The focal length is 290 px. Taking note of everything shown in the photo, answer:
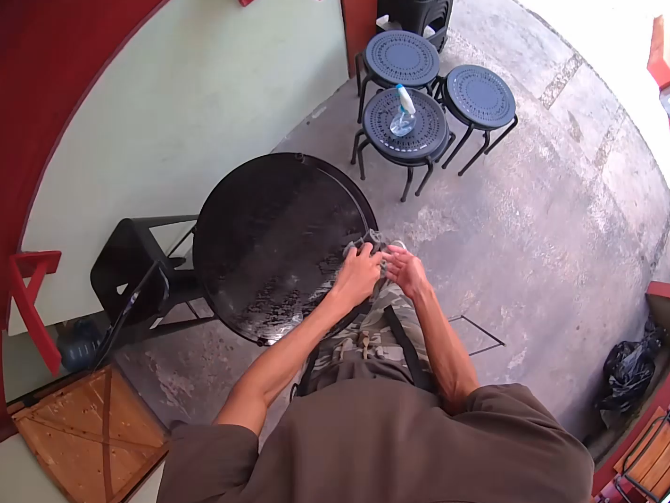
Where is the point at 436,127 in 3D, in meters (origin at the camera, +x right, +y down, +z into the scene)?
(0.343, -0.433, 0.893)

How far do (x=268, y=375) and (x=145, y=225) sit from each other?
0.628 metres

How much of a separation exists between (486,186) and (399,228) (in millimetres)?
526

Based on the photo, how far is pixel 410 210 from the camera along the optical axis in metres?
1.371

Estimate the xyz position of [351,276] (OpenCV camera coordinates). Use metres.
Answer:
(0.031, 0.047, 0.536)

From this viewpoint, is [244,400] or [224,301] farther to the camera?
[224,301]

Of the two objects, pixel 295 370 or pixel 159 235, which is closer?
pixel 295 370

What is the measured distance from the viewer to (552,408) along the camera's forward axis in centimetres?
119.4

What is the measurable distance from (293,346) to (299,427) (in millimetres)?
174

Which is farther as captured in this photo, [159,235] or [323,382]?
[159,235]

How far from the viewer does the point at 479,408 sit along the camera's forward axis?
28.9 centimetres

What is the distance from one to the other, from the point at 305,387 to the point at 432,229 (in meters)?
1.064

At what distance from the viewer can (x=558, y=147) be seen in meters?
1.289

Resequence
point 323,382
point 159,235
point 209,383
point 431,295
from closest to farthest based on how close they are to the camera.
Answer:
point 323,382
point 431,295
point 159,235
point 209,383

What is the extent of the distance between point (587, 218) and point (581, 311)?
1.847 ft

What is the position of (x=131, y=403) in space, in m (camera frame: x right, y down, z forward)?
(-1.444, 1.027, 1.448)

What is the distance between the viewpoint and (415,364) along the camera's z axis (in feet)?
1.628

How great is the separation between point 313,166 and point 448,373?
52.5 cm

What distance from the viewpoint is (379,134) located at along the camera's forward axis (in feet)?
2.985

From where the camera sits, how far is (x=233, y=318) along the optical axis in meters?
0.673

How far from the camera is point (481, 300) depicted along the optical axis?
130.5 centimetres

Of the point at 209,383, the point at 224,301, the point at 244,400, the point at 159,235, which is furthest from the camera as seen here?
the point at 209,383

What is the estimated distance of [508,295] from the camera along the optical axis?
1.309 metres
